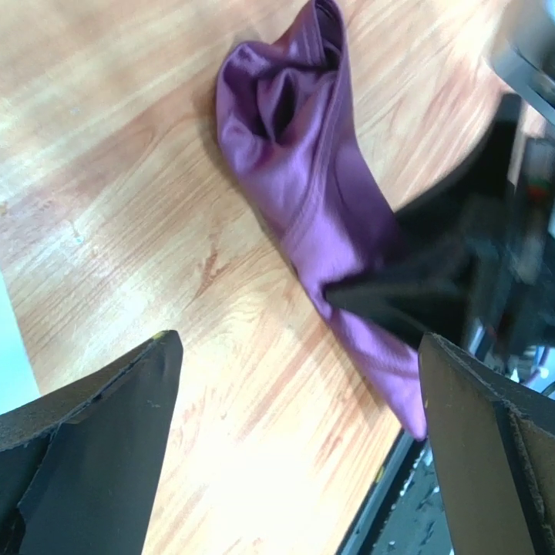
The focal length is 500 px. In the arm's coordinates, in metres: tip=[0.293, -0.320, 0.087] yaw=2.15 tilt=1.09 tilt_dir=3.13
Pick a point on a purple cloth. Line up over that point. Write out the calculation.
Purple cloth: pixel (286, 137)
Going straight down, the gripper lands at: (156, 320)
Gap right in the picture ≈ 0.051 m
Gap up in the picture ≈ 0.079 m
Picture right, in the arm's axes = (cos(yaw), sin(yaw)) = (cos(2.15), sin(2.15)) = (-0.547, 0.837)
Picture up, in the arm's axes = (-sin(yaw), cos(yaw)) = (-0.837, -0.547)
Move = gap right × picture right + gap up × picture up = 0.051 × (-0.547, 0.837) + 0.079 × (-0.837, -0.547) = (-0.094, -0.001) m
Goal = tip + move = (0.293, -0.320) + (-0.094, -0.001) = (0.199, -0.321) m
Length of the move = √((-0.094)² + (-0.001)²) = 0.094 m
Lined up already (within 0.02 m)? 0.094 ≥ 0.02, so no
